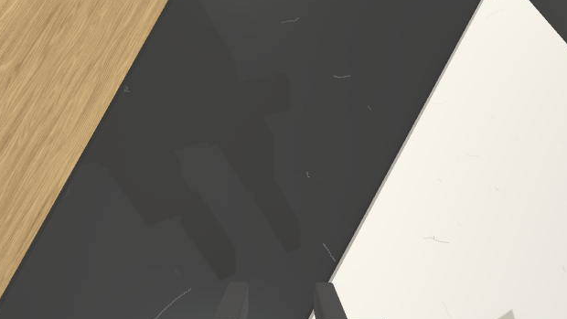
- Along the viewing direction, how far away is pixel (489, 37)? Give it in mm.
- 215 mm or so.
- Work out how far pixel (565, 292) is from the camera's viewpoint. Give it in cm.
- 22.3 cm.
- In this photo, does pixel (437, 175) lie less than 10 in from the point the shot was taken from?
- Yes
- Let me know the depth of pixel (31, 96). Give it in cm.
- Approximately 85.5 cm.
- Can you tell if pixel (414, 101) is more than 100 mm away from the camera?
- Yes
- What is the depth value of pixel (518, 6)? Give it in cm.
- That's 22.6 cm.
